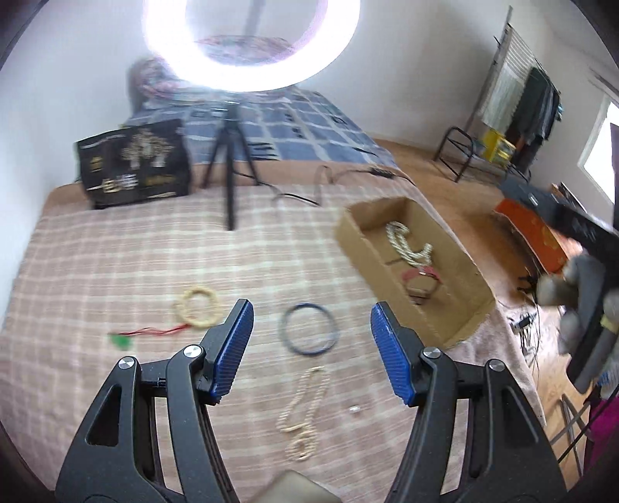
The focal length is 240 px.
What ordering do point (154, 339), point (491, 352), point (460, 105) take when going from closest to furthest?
1. point (154, 339)
2. point (491, 352)
3. point (460, 105)

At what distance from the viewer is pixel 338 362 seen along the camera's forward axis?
261mm

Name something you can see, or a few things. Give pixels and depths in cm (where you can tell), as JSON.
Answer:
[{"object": "green pendant", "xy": [126, 341], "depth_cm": 21.1}, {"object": "cardboard box", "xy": [387, 286], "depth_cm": 30.0}, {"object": "cream bead necklace", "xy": [302, 414]}, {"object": "cream bead bracelet", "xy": [197, 308]}, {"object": "dark blue bangle", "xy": [310, 327]}]

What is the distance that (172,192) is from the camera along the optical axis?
38.5 cm

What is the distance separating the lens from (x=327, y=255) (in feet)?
1.23

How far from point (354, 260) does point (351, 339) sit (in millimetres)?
123

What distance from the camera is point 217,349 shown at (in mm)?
74

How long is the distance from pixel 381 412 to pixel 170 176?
48.6 centimetres

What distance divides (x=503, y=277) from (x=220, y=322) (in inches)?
52.65

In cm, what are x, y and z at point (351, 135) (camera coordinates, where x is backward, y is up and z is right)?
(-83.7, 41.4, 15.6)

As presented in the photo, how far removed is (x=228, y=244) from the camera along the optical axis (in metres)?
0.35

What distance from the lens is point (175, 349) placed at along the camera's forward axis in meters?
0.23

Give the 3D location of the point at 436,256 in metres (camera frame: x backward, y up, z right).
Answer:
(-0.397, -0.024, 0.234)

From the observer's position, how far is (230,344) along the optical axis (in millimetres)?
80

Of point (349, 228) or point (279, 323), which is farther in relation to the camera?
point (349, 228)

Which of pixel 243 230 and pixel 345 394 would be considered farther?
pixel 243 230

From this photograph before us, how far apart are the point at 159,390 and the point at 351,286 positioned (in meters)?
0.30

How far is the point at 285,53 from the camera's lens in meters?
0.24
